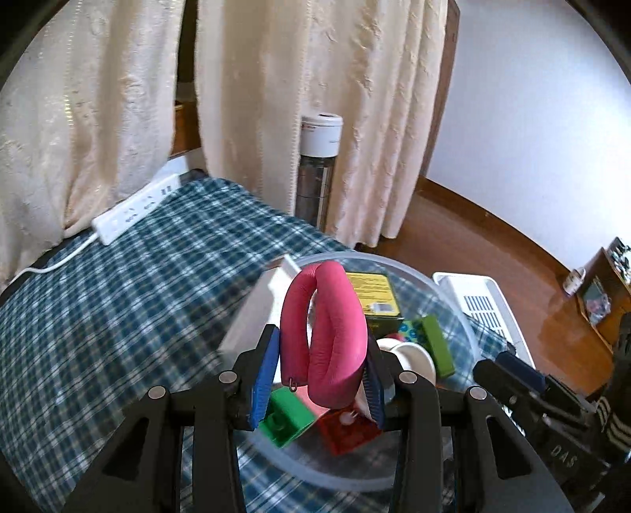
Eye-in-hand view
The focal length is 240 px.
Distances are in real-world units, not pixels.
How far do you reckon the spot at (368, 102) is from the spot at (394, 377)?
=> 781 millimeters.
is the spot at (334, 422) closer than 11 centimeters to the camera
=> No.
